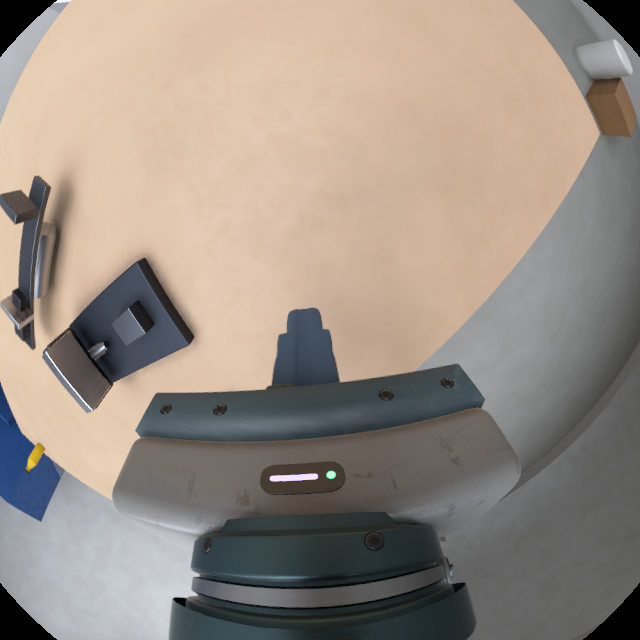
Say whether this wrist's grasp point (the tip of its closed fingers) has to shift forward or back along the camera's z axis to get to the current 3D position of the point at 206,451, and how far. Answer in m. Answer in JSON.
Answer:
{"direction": "back", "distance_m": 0.109}

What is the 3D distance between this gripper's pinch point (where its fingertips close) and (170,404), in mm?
105

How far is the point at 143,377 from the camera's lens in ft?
1.135

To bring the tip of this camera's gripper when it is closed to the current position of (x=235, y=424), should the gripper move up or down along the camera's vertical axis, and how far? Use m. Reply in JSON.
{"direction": "down", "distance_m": 0.028}

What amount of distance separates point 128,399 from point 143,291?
0.889 ft

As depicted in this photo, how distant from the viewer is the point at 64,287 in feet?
0.842

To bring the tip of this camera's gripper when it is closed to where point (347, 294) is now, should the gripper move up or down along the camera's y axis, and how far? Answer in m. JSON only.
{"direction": "up", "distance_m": 0.032}

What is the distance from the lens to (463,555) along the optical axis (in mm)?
3513

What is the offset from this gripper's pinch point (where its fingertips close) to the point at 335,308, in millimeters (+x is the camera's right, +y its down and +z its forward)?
(29, -16, 147)

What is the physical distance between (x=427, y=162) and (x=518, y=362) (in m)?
1.955

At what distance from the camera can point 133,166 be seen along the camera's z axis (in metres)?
0.202

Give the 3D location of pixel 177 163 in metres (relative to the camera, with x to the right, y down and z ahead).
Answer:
(-0.161, -0.177, 0.211)

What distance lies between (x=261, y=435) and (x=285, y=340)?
68 millimetres

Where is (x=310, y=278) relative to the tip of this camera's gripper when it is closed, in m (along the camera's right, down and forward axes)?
(-0.001, -0.050, 0.126)

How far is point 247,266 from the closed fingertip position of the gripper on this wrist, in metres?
0.150

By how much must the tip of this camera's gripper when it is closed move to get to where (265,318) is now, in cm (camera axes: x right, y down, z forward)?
(-5.9, -0.3, 14.7)

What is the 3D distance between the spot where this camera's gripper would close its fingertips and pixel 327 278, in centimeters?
13.9

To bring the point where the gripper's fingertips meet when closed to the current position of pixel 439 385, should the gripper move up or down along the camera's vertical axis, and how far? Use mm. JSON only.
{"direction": "down", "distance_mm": 19}

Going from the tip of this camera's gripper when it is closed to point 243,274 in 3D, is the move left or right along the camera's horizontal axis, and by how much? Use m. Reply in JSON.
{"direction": "left", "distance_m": 0.080}

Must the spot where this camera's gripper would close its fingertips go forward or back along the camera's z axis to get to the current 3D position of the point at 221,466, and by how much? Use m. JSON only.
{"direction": "back", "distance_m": 0.113}
